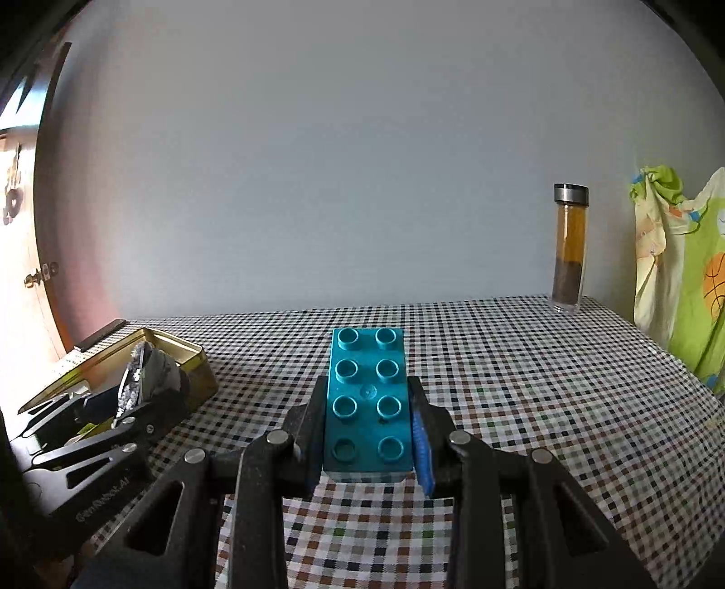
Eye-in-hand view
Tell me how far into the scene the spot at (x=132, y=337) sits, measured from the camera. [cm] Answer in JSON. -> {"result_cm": 31.1}
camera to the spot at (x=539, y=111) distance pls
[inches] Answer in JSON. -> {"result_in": 12.7}
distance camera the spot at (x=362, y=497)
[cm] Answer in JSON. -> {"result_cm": 15.6}
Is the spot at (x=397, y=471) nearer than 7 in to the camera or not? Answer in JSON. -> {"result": true}
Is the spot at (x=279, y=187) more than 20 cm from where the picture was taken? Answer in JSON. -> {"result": true}
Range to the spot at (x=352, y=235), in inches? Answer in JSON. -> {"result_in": 17.3}
